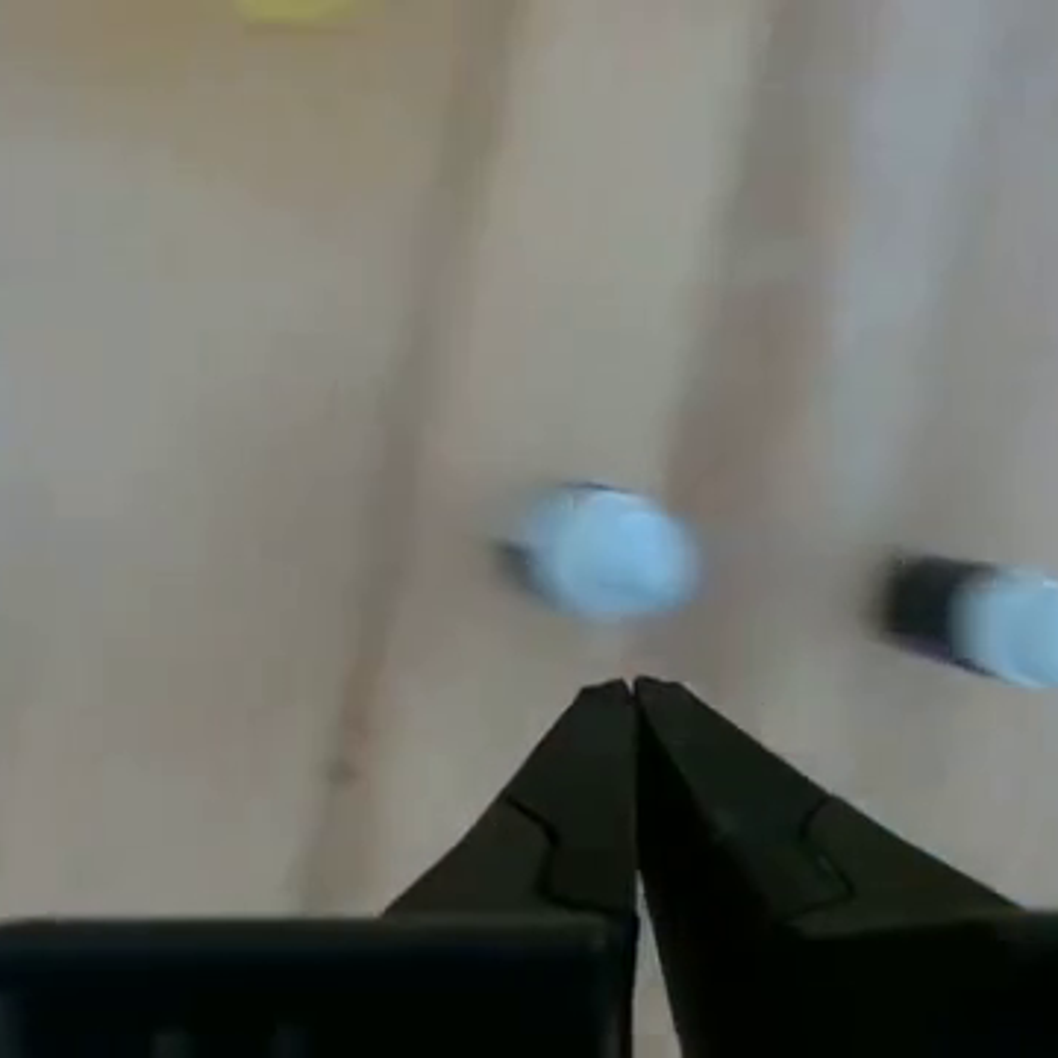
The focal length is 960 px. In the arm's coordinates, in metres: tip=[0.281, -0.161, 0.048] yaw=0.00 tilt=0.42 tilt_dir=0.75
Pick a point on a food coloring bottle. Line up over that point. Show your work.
Food coloring bottle: at (598, 551)
Where the gripper would land: (494, 632)
Error right in the image ≈ 0.005 m
Error up in the image ≈ 0.016 m
Image right, in the arm's axes = (cos(yaw), sin(yaw)) = (cos(0.00), sin(0.00)) = (1.000, 0.000)
Image up, in the arm's axes = (-sin(yaw), cos(yaw)) = (0.000, 1.000)
Move = error right × image right + error up × image up = 0.005 × (1.000, 0.000) + 0.016 × (0.000, 1.000) = (0.005, 0.016) m
Target = tip + move = (0.281, -0.161) + (0.005, 0.016) = (0.286, -0.145) m
Length of the move = √(0.005² + 0.016²) = 0.017 m
Lined up already (within 0.02 m)? 0.017 < 0.02, so yes
